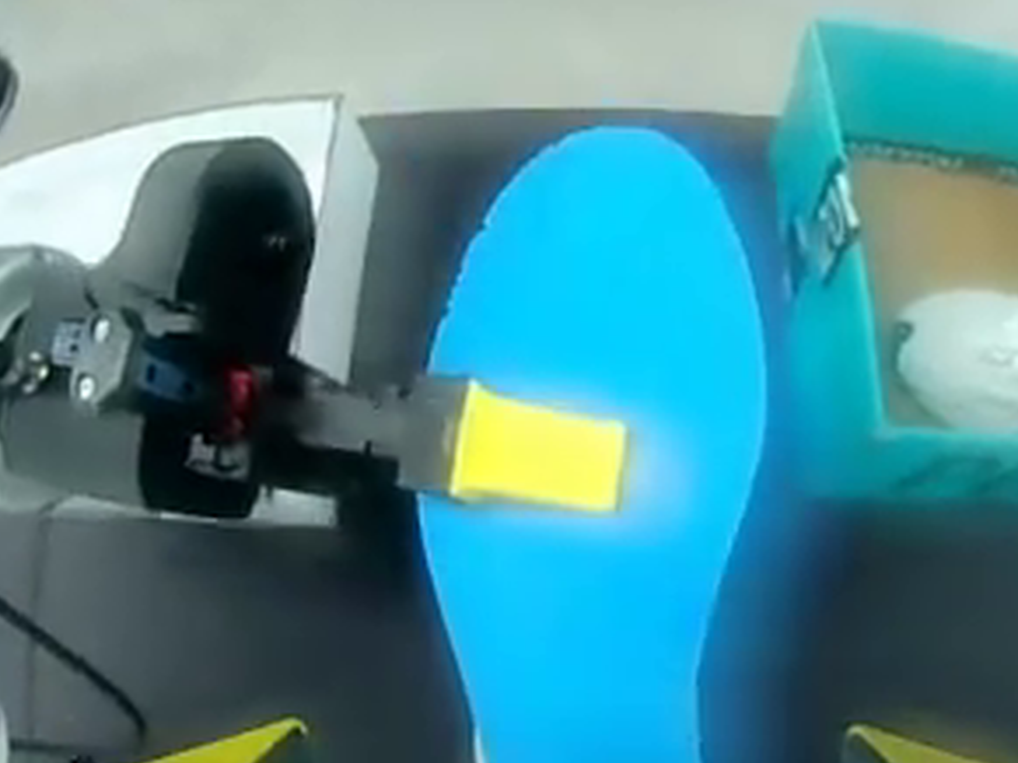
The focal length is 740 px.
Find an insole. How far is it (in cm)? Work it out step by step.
Pixel: (603, 295)
Endpoints: (428, 561), (717, 581)
Apparent span = sqrt((717 - 428)^2 + (581 - 561)^2) = 290 px
True span ≈ 7.3 cm
Distance from the camera = focal length * true span / apparent span = 740 * 7.3 / 290 = 18.6 cm
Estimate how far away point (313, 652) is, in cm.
47.2
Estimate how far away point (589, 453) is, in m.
0.175
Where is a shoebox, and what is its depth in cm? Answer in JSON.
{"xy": [939, 166], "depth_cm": 52.7}
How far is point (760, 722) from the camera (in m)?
0.457
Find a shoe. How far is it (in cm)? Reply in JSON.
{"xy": [984, 358], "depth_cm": 42.8}
